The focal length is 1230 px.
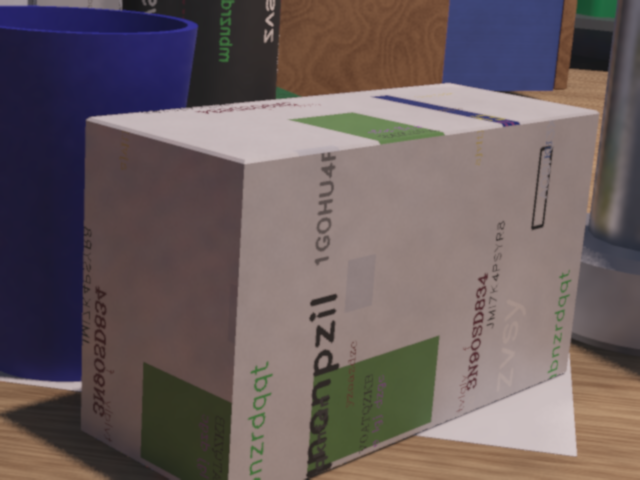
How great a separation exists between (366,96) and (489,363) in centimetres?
9.3

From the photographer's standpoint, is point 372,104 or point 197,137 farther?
point 372,104

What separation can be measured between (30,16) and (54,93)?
0.07m

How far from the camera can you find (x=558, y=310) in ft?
1.34

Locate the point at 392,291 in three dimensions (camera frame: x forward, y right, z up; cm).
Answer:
(34.0, 2.0, -1.4)

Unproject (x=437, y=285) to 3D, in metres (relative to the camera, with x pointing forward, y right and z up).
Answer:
(0.355, 0.034, -0.013)

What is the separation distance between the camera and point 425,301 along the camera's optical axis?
1.156 feet

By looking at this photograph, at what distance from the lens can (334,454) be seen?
338 millimetres

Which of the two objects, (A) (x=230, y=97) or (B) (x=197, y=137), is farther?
(A) (x=230, y=97)

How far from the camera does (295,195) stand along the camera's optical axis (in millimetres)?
302

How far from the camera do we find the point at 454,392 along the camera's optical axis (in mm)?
374

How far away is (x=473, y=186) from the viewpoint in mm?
357

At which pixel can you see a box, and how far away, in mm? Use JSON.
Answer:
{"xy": [324, 272], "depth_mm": 317}

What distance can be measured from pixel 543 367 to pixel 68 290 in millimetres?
157

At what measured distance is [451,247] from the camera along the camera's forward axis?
14.00 inches

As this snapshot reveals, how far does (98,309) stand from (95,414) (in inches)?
1.23

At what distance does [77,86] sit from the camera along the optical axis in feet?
1.15

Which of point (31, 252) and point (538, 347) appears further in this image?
point (538, 347)
